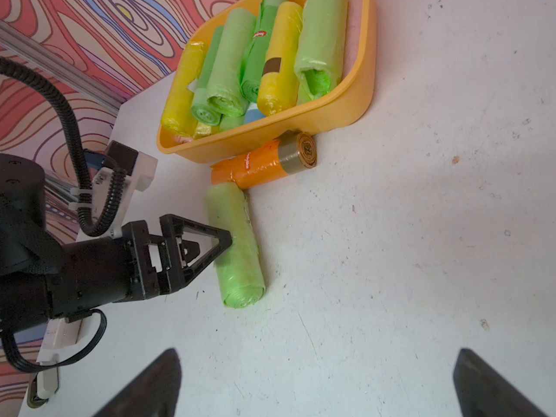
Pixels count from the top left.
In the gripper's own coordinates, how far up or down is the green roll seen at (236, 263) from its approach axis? 11.9 centimeters down
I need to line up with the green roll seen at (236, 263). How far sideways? 9.2 centimeters left
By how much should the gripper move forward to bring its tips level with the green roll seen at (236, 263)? about 20.1 centimeters
